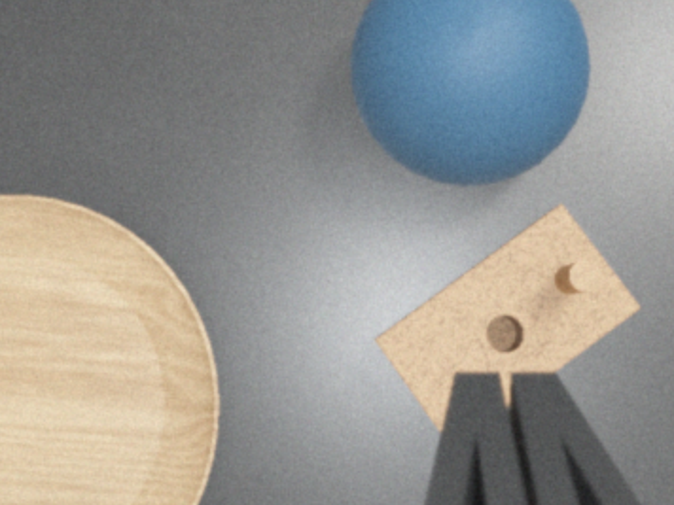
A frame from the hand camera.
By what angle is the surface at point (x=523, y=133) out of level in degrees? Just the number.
51

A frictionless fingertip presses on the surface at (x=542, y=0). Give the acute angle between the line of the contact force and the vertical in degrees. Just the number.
38

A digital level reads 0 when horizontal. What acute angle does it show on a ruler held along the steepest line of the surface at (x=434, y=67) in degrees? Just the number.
23

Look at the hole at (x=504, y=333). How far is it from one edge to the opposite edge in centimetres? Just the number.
1.1

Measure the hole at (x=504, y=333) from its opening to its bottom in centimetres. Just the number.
1.8

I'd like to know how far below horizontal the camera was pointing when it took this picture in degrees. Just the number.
85

